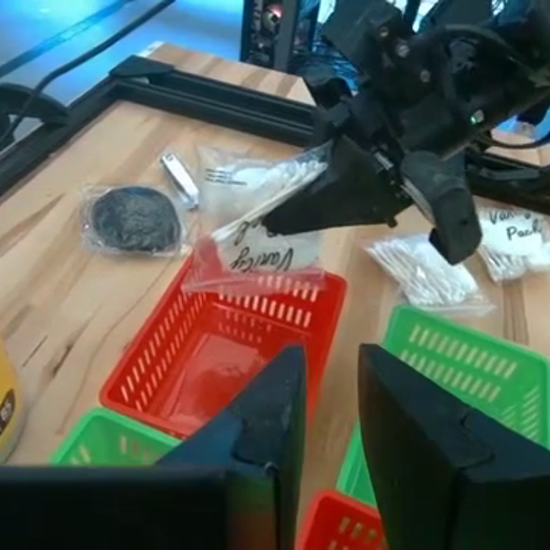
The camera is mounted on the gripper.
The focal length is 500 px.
If a spotlight crossed the photo starting at the left edge, would it light the green basket seen at (109,440) before or after lighting the centre?
1. after
2. before
=> 2.
The green basket seen at (109,440) lands on which side, left or right, if the image is flipped top-to-bottom?
1. right
2. left
=> 2.
